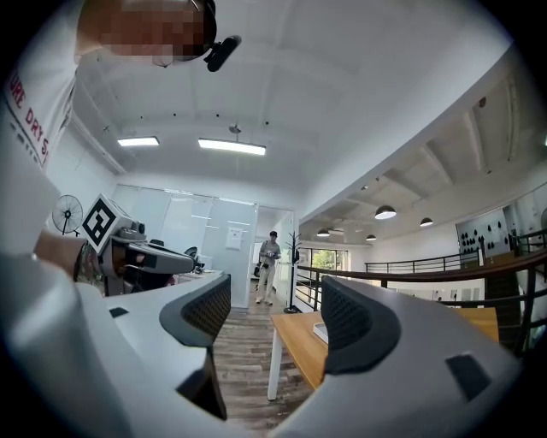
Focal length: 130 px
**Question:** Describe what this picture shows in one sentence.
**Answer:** A wide-angle view past two gripper jaws shows a bright white indoor space with a person close by at the left, another standing in the background, and a dark railing on the right.

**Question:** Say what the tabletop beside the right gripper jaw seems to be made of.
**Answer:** Light brown wood

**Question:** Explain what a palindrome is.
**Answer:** A palindrome is a word or phrase that reads the same forwards and backwards, such as "level".

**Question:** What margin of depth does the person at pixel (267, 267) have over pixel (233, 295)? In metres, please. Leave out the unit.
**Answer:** 0.54

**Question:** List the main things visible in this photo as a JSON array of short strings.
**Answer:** ["gripper jaws", "people", "table", "fan", "ceiling lights", "railing", "black-and-white square marker", "glass partition", "floor"]

